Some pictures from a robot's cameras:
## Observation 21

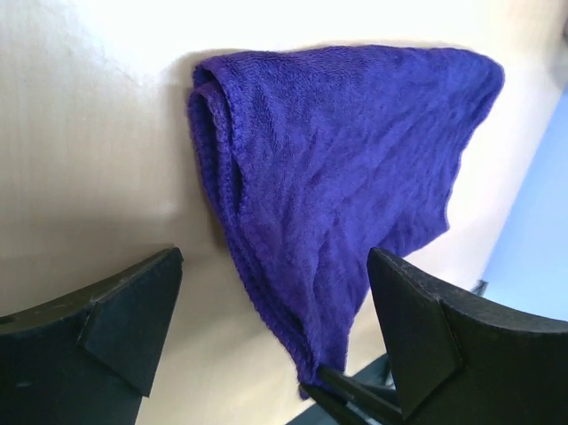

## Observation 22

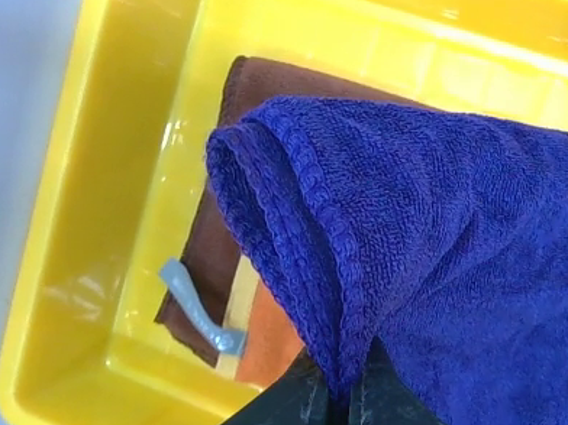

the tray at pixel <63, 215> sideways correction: left by 126 mm
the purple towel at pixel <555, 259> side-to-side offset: right by 75 mm
